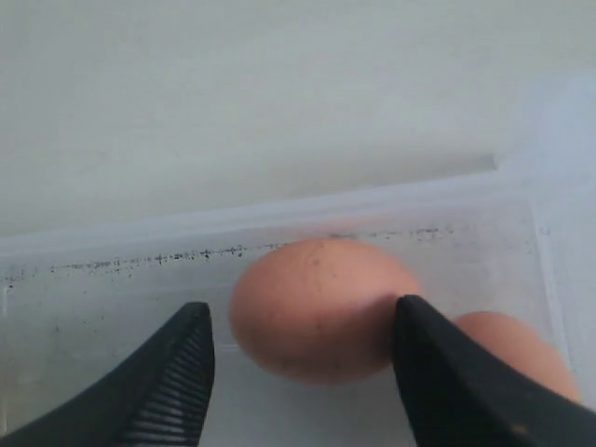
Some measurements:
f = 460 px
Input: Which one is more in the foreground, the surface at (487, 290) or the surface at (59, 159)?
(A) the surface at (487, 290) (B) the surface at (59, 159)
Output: A
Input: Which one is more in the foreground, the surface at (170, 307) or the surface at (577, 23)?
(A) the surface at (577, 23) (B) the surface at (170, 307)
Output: A
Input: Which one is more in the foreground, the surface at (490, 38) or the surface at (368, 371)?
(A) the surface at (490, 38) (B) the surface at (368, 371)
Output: B
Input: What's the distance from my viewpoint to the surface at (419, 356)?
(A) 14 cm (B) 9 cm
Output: B
